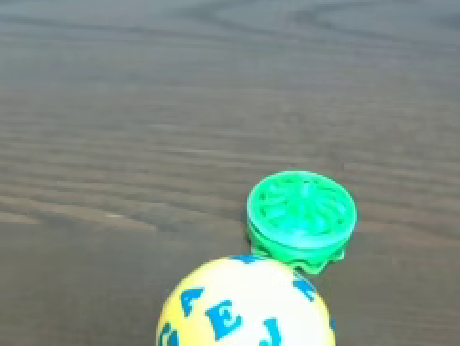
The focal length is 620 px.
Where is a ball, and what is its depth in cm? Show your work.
Pixel: (244, 326)
Edges: (156, 345), (333, 345)
Span in pixels = 333 - 156 = 177 px
Physical span ≈ 6.0 cm
Distance from the camera = focal length · physical span / span in pixels = 620 · 6.0 / 177 = 21.0 cm
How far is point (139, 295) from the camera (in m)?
0.290
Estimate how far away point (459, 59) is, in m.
0.428
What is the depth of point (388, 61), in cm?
42.9
